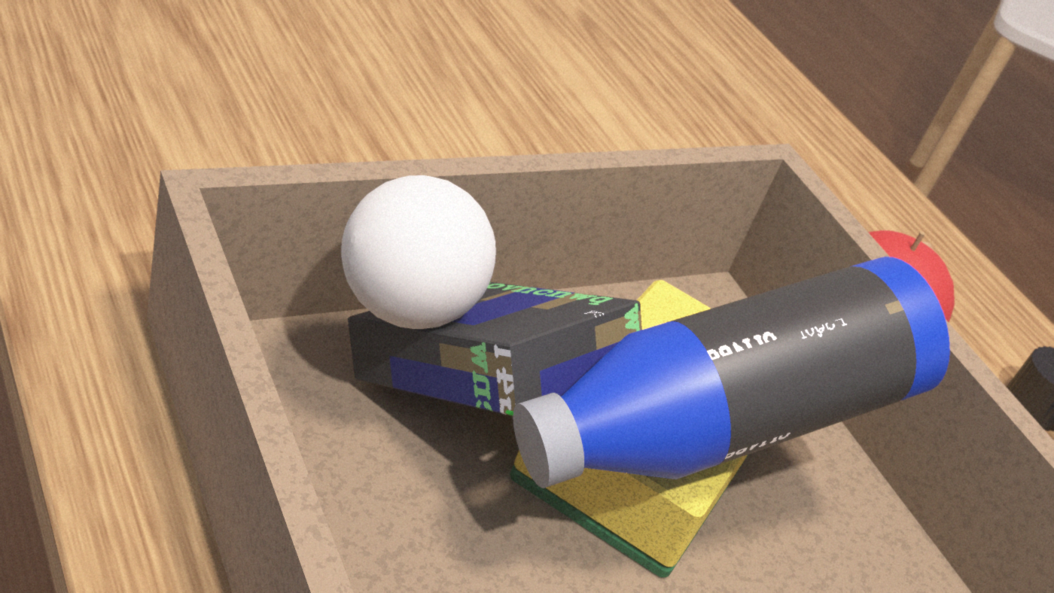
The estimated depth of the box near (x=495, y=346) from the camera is 43.1 cm.
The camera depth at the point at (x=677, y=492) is 44.8 cm.
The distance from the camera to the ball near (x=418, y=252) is 42.7 cm.
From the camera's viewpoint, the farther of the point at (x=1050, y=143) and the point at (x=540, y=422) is the point at (x=1050, y=143).
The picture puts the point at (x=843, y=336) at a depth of 43.1 cm.
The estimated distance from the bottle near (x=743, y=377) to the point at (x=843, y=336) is 4.2 cm.
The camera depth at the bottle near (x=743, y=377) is 41.7 cm.
